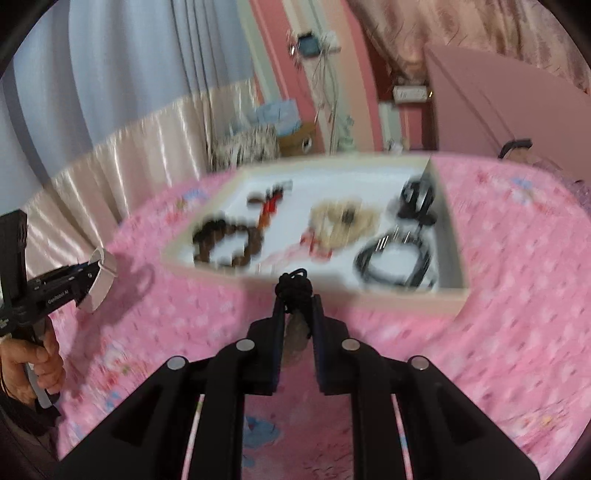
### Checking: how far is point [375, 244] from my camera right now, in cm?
Approximately 20.7 centimetres.

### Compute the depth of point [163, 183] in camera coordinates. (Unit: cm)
Approximately 61.5 centimetres.

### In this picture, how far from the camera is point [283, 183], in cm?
Approximately 37.5 centimetres.

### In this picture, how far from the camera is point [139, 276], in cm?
Approximately 29.1 centimetres.

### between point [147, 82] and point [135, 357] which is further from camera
Point [147, 82].

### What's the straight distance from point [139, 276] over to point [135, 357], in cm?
Approximately 14.8 centimetres.

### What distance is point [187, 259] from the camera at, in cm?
Approximately 28.6 centimetres.

